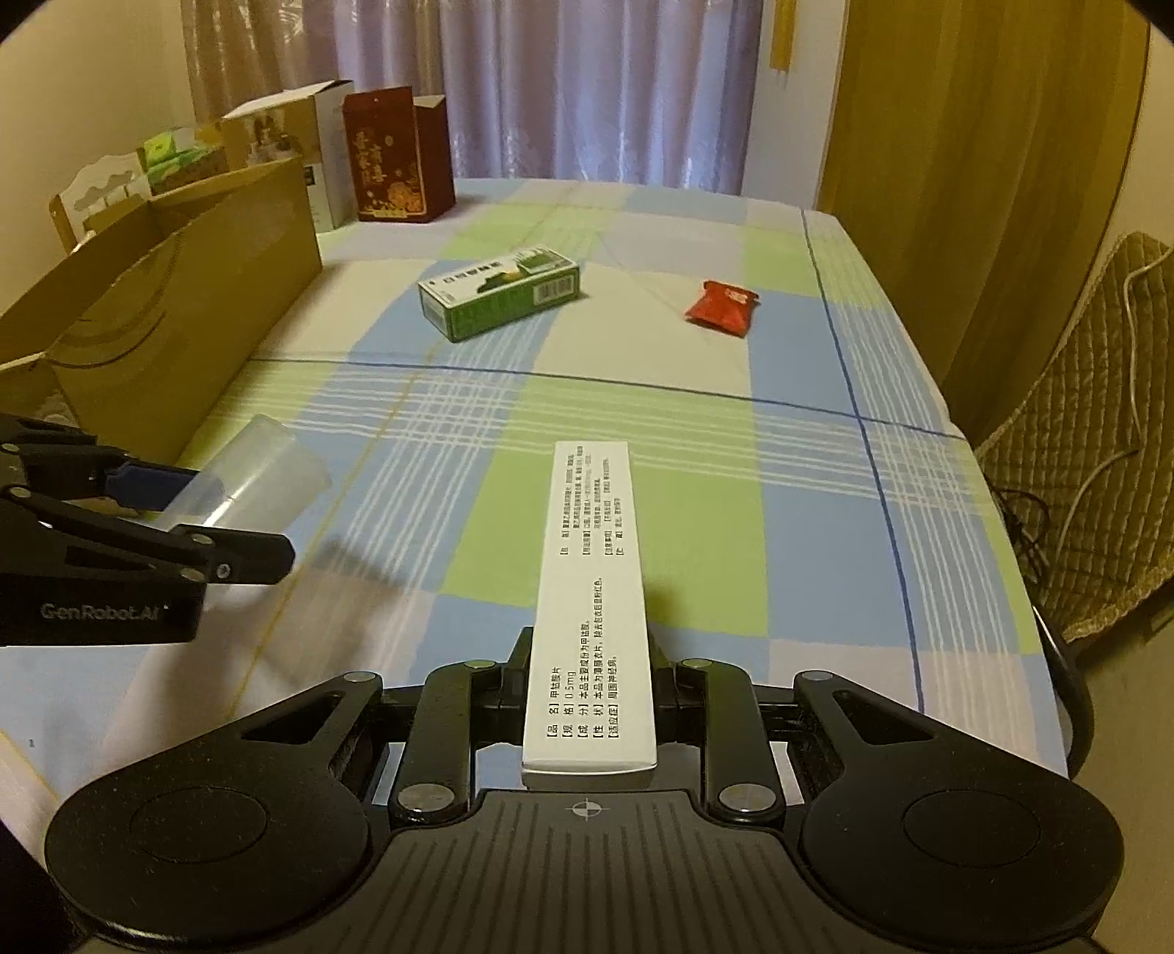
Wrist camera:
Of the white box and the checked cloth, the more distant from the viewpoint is the checked cloth.
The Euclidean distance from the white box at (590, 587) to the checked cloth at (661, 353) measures 28.9 cm.
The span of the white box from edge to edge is 2.2 cm.
